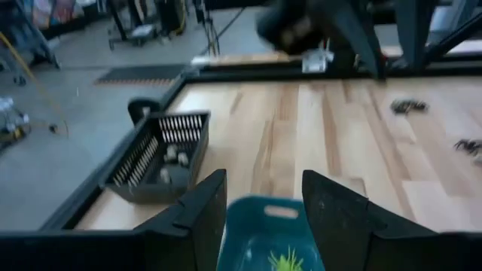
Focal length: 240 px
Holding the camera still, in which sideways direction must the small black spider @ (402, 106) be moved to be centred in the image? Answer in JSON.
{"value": "left"}
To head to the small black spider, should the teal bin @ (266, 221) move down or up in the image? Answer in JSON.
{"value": "up"}
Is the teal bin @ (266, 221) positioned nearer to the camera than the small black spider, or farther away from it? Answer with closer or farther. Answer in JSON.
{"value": "closer"}
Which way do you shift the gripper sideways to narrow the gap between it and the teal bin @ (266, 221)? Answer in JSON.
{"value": "right"}
